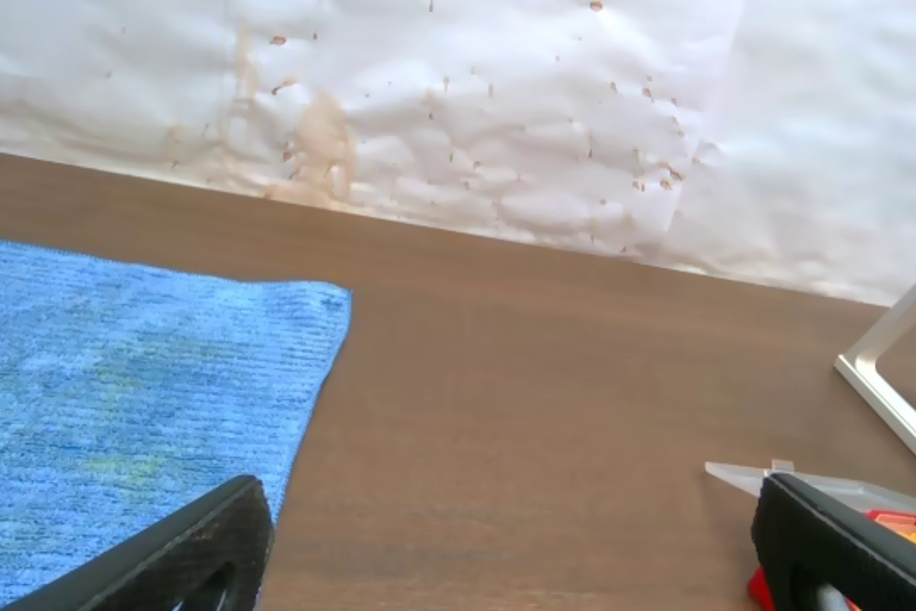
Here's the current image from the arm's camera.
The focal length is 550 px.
Work out how far left or right the blue cloth at 121,423 is from the claw. Answer: 0.218 metres to the left
What is the depth value of the blue cloth at 121,423? Answer: 0.299 metres
